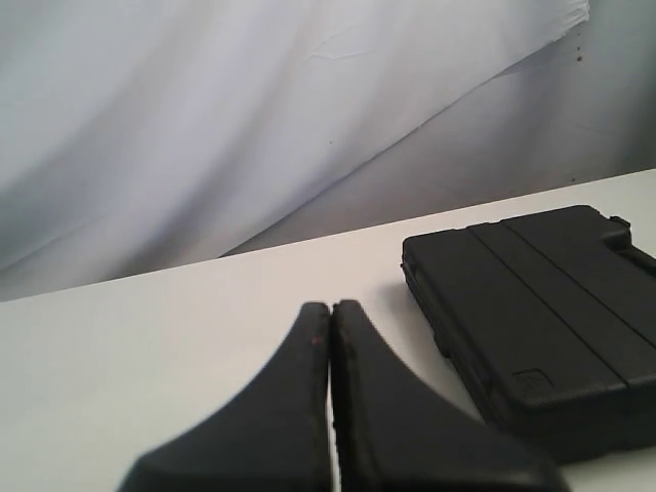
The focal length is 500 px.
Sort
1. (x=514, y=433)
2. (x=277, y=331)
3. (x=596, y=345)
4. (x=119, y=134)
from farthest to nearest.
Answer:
(x=119, y=134) → (x=277, y=331) → (x=596, y=345) → (x=514, y=433)

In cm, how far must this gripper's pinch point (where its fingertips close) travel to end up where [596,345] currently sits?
30.1

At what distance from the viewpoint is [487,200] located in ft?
3.53

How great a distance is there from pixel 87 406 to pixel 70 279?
57.6 cm

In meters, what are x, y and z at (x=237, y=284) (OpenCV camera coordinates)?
(-0.111, 0.076, 0.626)

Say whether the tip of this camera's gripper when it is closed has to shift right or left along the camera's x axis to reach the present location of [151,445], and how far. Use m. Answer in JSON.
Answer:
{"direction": "left", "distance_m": 0.140}

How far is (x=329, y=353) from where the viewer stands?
97 millimetres

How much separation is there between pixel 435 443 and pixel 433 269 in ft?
1.41

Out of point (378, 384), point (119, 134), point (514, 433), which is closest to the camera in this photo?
point (378, 384)

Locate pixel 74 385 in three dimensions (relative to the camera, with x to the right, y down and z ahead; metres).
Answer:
(-0.241, 0.156, 0.488)

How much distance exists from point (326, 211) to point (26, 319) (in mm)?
555

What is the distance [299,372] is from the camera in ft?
0.27

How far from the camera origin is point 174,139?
2.969 feet

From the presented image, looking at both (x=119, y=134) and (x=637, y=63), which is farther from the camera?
(x=637, y=63)

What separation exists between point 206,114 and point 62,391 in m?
0.55

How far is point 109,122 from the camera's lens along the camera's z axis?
0.88 m

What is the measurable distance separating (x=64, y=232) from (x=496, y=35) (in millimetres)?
880

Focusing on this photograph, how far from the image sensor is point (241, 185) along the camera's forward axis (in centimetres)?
96.2

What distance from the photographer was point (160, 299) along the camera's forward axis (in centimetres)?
62.0

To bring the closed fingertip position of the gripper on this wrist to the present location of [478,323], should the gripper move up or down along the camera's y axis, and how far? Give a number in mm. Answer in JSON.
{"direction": "down", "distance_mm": 47}

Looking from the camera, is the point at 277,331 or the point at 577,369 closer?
the point at 577,369

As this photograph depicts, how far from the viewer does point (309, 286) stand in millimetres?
593

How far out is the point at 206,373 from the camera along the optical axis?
0.47 m

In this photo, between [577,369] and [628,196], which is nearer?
[577,369]

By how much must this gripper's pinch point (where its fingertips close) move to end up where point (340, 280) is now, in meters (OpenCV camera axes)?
(0.015, 0.036, 0.475)

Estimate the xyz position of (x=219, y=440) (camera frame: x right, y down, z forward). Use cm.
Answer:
(-1.3, 2.6, 6.1)

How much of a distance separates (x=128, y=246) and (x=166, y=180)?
0.491ft
